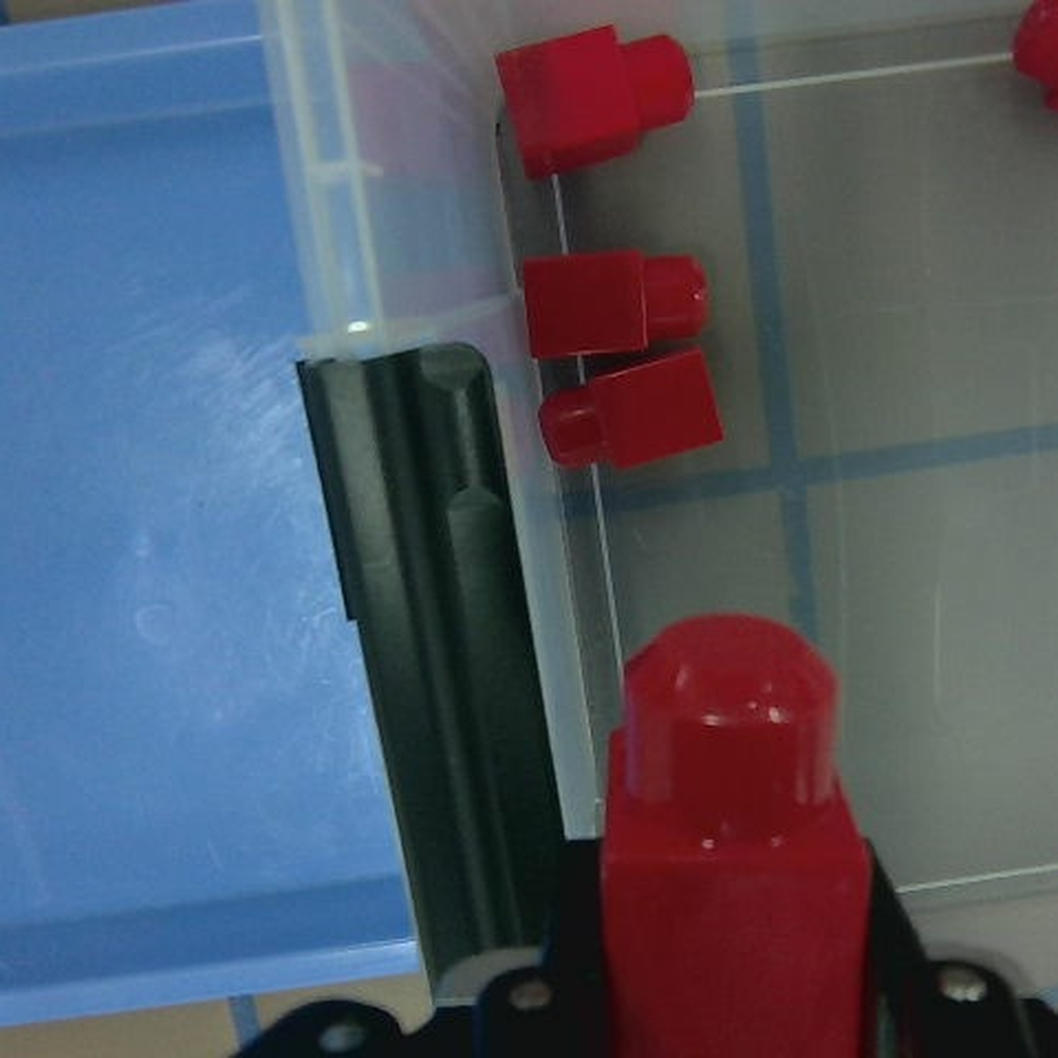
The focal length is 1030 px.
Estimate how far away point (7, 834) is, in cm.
40.7
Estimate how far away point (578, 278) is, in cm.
33.4
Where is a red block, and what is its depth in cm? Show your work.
Location: (589, 93)
Edge pixels: (509, 118), (690, 70)
Apparent size = √((690 - 509)² + (118 - 70)²) = 187 px
True size ≈ 5.9 cm
Distance from the camera = focal length · true size / apparent size = 1030 · 5.9 / 187 = 32.5 cm
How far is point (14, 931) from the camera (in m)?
0.412
